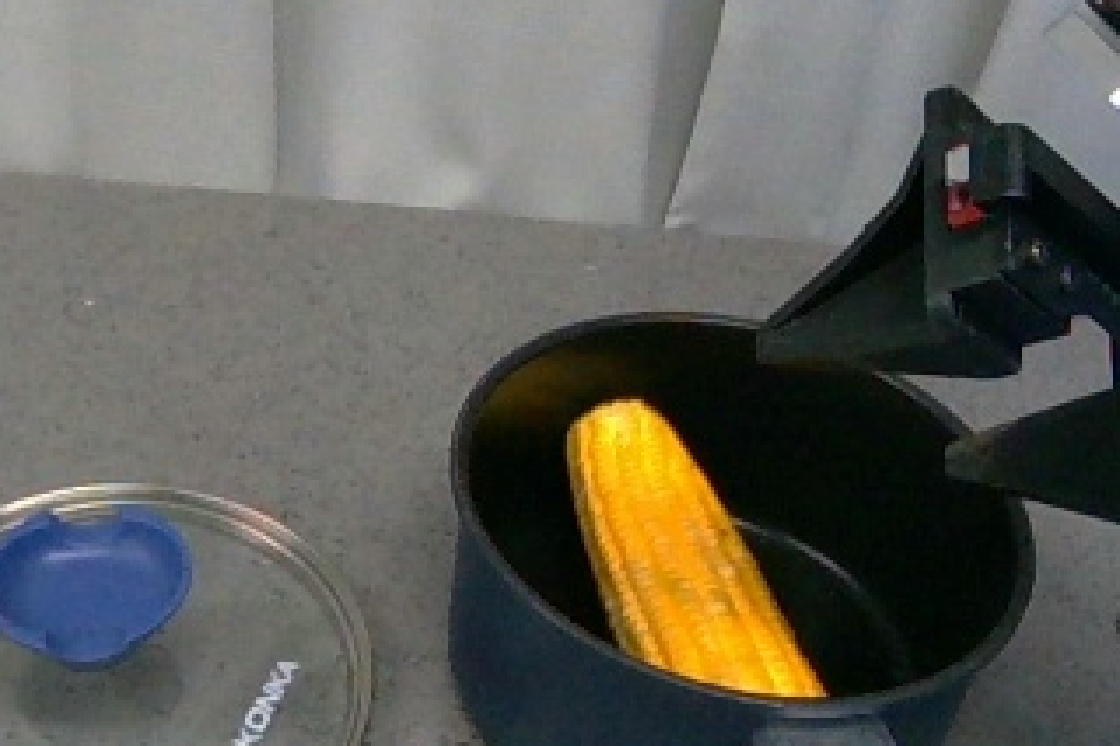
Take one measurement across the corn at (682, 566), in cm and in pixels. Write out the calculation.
Real size: about 4.7 cm
Edge pixels: (605, 609), (737, 537)
Size in pixels = sqrt((737 - 605)^2 + (609 - 537)^2) = 150 px
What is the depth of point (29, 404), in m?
0.569
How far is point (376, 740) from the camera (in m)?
0.436
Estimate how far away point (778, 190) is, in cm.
69.7
